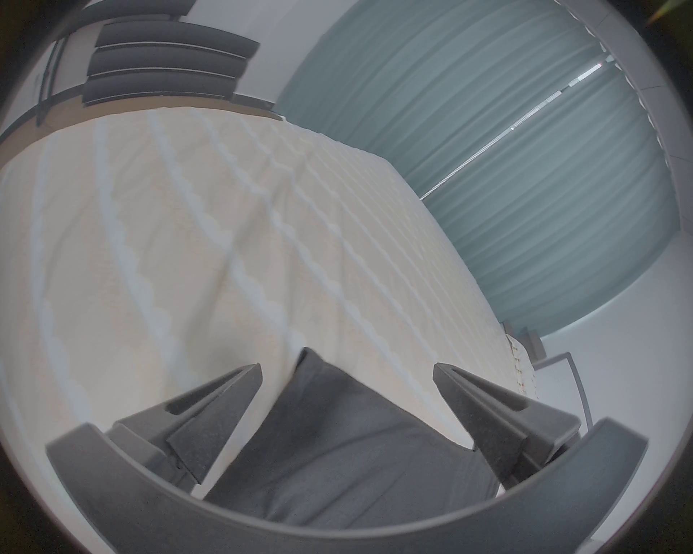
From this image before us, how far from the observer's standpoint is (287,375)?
5.12 inches

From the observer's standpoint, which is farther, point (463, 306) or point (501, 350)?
point (501, 350)

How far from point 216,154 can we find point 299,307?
8.79 inches

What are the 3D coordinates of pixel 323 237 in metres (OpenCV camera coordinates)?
(-0.028, -0.051, 0.239)

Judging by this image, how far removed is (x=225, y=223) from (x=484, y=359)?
0.696 metres

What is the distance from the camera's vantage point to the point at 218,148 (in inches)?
7.45

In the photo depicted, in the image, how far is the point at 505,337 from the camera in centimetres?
101.4

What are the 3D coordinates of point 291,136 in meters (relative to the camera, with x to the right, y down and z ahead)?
(-0.115, -0.302, 0.334)

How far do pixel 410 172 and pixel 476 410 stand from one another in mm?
1457

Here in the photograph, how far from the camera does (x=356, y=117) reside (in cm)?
116.5

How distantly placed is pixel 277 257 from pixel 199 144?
191 mm

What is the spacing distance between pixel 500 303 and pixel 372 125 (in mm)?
1755

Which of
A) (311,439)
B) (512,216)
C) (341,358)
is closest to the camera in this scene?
(311,439)

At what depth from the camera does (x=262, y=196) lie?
7.93 inches

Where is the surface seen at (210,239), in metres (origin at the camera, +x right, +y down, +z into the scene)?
(-0.116, -0.033, 0.139)

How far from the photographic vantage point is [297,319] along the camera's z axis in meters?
0.160

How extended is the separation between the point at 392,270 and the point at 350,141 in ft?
4.685

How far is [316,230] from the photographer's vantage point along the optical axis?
0.779ft

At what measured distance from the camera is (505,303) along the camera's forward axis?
1277 mm

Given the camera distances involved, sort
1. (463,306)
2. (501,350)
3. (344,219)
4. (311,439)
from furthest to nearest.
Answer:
(501,350)
(463,306)
(344,219)
(311,439)

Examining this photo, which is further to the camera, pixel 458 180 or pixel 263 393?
pixel 458 180

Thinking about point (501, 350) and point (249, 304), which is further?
point (501, 350)

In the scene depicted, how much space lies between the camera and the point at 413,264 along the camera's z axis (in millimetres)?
398
